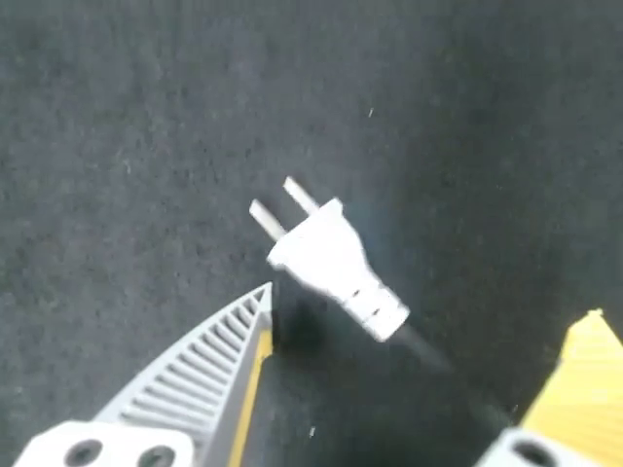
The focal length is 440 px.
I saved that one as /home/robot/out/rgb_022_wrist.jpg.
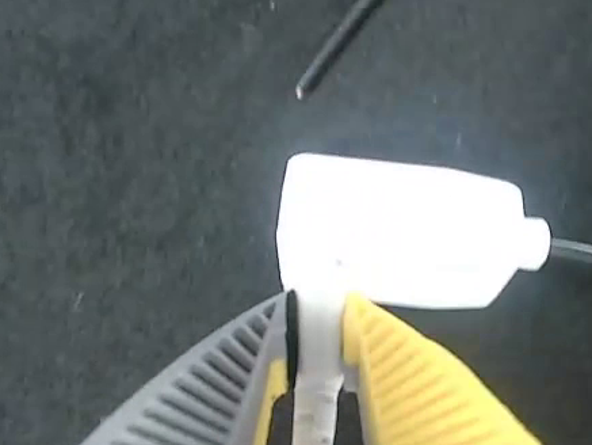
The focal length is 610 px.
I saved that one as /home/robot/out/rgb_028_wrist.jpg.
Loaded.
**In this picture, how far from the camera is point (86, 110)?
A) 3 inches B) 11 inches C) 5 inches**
C)

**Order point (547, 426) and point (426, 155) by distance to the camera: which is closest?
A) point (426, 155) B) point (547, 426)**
A)

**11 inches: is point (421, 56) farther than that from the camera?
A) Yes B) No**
B)

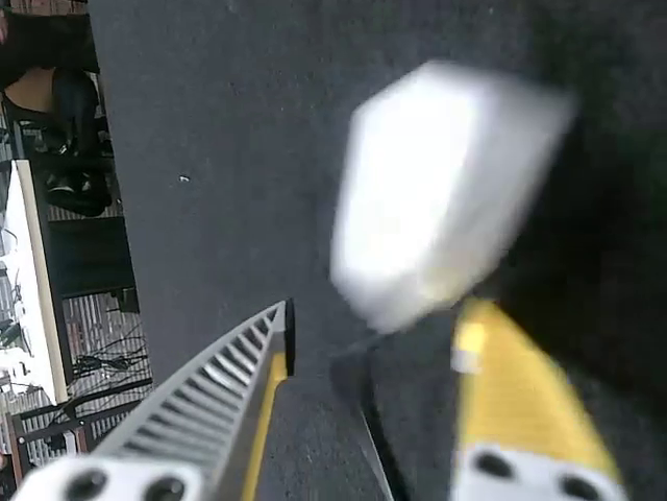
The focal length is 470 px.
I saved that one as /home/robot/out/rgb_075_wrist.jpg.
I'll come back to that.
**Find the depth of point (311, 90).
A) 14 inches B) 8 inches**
B)

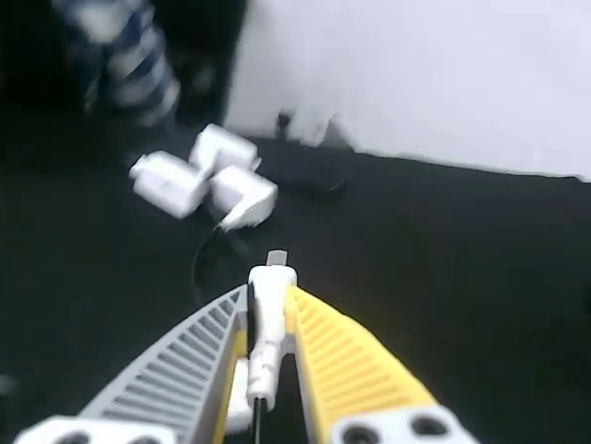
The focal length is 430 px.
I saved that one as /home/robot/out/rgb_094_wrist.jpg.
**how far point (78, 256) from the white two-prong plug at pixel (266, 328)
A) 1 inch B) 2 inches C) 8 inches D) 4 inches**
C)

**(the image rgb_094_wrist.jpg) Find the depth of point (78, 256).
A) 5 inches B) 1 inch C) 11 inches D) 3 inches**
C)

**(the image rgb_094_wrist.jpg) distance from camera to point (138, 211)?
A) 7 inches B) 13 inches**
B)

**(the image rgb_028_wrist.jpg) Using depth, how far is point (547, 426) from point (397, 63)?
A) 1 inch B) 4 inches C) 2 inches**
B)

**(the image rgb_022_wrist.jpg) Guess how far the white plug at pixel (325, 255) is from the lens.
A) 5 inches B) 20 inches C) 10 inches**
A)

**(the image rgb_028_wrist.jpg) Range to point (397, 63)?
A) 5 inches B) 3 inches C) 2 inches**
A)

